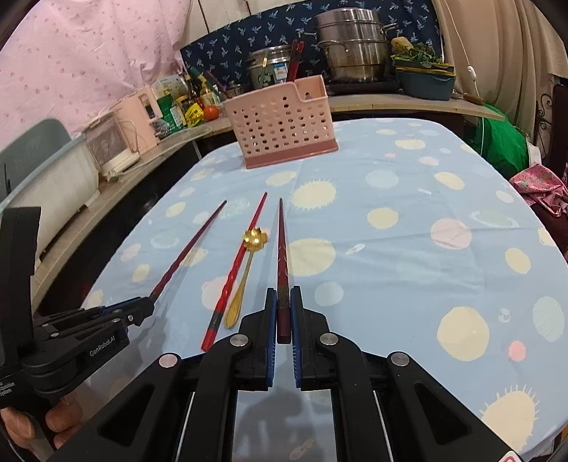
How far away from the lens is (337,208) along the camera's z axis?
270 millimetres

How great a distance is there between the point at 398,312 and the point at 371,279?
0.040 meters

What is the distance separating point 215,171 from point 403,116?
0.558m

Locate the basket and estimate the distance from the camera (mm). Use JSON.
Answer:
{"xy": [283, 123], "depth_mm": 380}

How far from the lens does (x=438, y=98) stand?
0.561 metres

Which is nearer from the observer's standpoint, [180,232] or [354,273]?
[354,273]

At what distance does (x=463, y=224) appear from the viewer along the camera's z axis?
7.57 inches

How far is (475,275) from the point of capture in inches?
5.82

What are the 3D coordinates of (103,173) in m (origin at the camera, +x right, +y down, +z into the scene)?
(-0.608, -0.202, 0.578)

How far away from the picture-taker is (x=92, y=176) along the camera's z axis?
43.5 cm

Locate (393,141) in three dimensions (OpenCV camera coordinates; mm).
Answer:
(213, -175, 387)

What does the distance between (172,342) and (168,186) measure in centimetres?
68.0

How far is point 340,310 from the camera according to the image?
0.172 meters

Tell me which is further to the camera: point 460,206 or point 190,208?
point 190,208

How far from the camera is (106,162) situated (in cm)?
58.0

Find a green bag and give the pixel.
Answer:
(501, 142)

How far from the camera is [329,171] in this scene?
34.4 centimetres

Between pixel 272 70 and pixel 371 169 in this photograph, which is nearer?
pixel 371 169

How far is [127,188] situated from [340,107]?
0.615 metres
